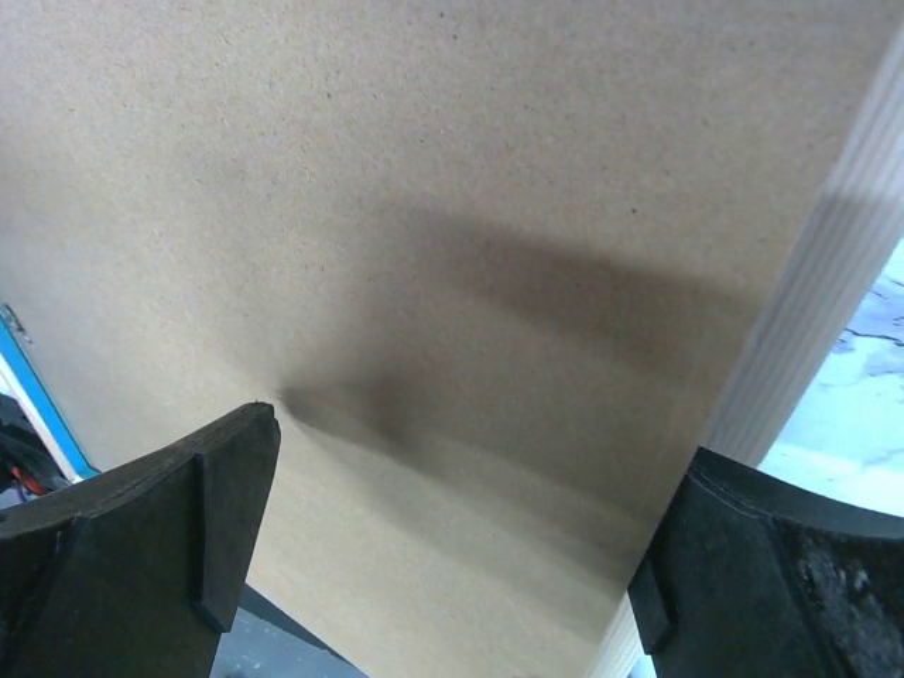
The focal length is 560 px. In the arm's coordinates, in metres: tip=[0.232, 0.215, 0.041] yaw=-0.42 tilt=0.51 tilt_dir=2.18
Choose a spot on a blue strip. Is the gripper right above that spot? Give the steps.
Blue strip: at (10, 352)
Going straight down, the gripper lands at: (433, 415)
Offset right in the picture ≈ -0.258 m
Offset up in the picture ≈ -0.066 m, after correcting for the viewing angle (in raw pixels, the point is above the landing spot)
Picture right, in the arm's axes = (cos(yaw), sin(yaw)) = (cos(-0.42), sin(-0.42)) = (0.913, -0.408)
Picture up, in the arm's axes = (-sin(yaw), cos(yaw)) = (0.408, 0.913)
Move = offset right × picture right + offset up × picture up = -0.258 × (0.913, -0.408) + (-0.066) × (0.408, 0.913) = (-0.262, 0.045) m
Goal = tip + move = (0.232, 0.215) + (-0.262, 0.045) = (-0.030, 0.260) m
Distance to move = √((-0.262)² + 0.045²) = 0.266 m
Lined up (within 0.02 m)? 0.266 ≥ 0.02, so no
